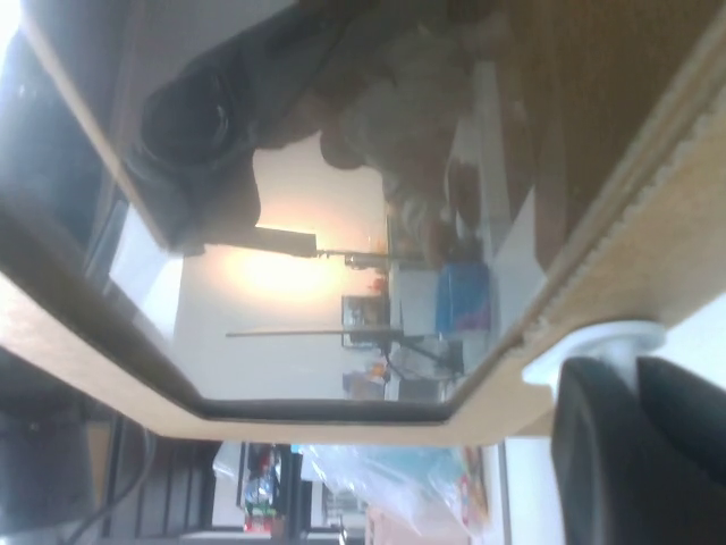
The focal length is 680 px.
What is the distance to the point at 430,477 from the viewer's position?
1.105 metres

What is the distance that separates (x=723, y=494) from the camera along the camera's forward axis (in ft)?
0.192

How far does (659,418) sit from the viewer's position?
9.0cm

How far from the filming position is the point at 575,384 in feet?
0.338

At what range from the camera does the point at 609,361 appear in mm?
112

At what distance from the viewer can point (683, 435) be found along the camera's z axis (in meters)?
0.083

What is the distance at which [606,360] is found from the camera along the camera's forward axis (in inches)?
4.49

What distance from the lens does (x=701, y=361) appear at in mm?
417
